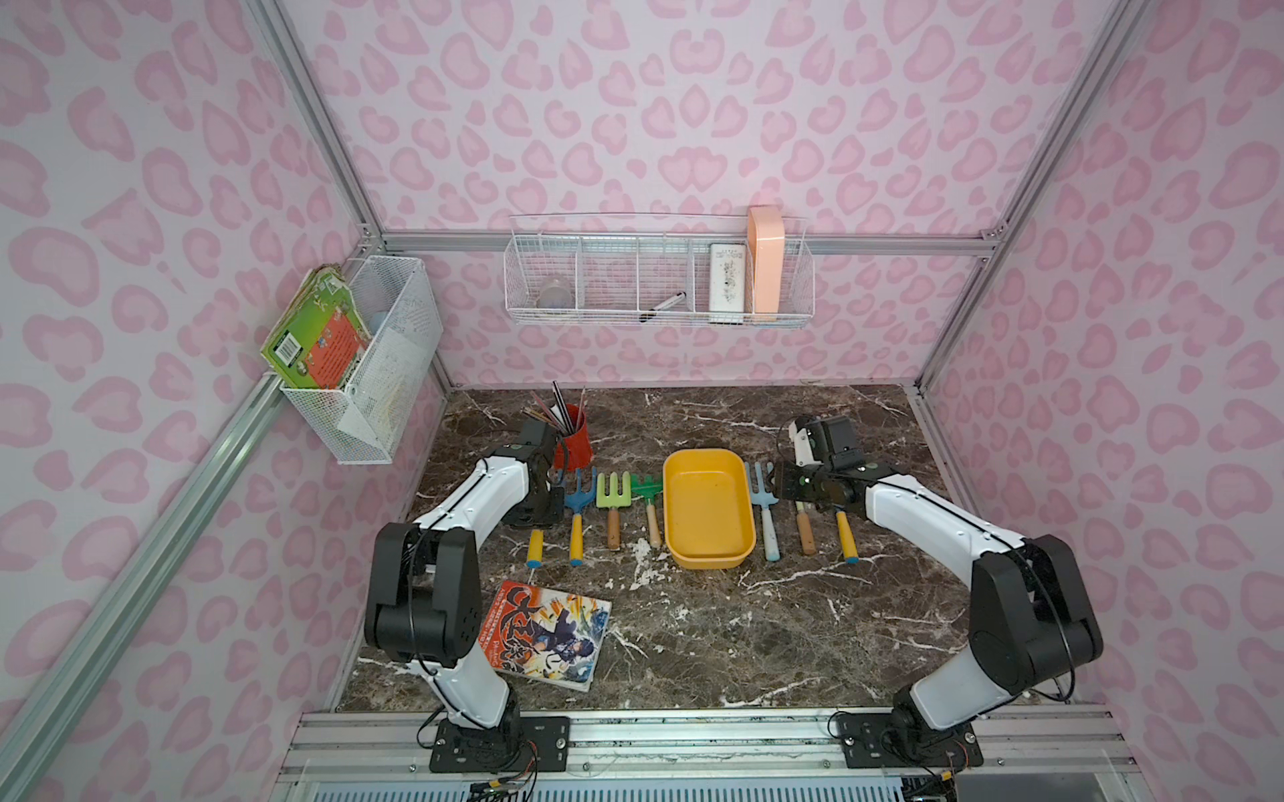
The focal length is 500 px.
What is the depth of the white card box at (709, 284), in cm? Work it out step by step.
Endpoints: (709, 244), (709, 323)
Physical span ≈ 14.9 cm
Span in the image = 323 − 244 = 79 px
Distance from the camera = focal length × physical span ÷ span in the image = 500 × 14.9 ÷ 79 = 94.3 cm
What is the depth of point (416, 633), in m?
0.475
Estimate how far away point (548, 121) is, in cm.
83.6
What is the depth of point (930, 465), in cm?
108.0
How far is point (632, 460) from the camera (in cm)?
109.9
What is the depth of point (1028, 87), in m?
0.793
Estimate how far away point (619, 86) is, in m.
0.798
